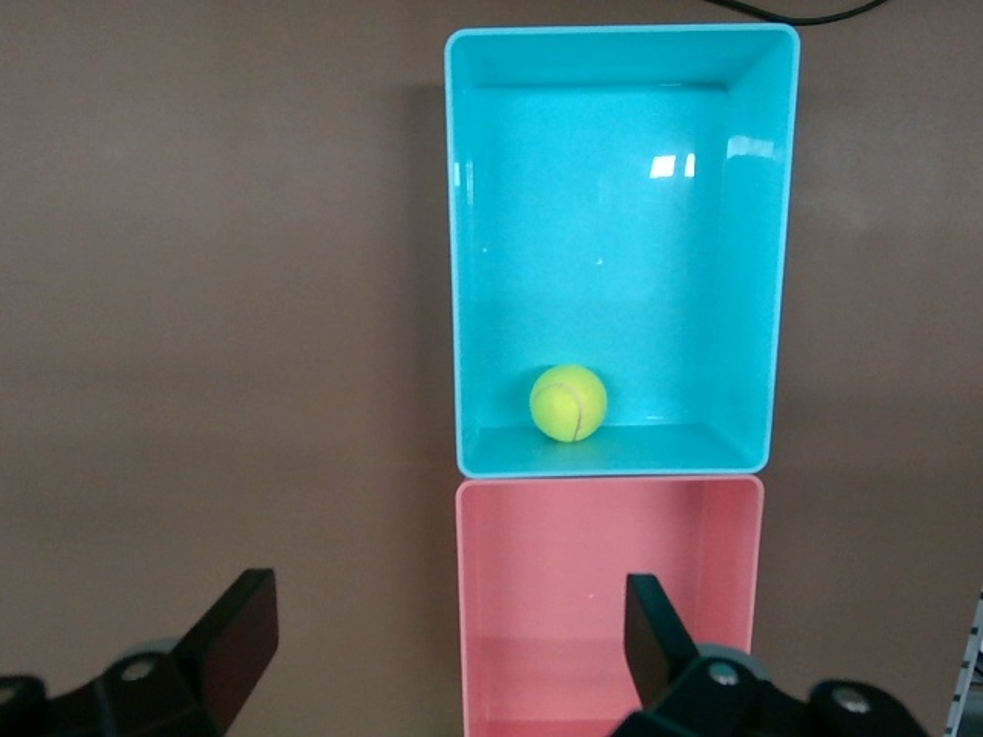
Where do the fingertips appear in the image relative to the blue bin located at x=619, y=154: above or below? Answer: The fingertips appear below the blue bin located at x=619, y=154 in the image.
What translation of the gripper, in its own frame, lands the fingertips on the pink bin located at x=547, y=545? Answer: The hand-frame displacement from the fingertips to the pink bin located at x=547, y=545 is 66 mm to the right, 159 mm down and 402 mm forward.
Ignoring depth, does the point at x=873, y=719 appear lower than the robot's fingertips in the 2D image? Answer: Yes.
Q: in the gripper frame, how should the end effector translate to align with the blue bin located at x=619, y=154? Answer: 122 mm to the right and 205 mm up should do it.
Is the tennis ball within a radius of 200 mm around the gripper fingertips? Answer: No
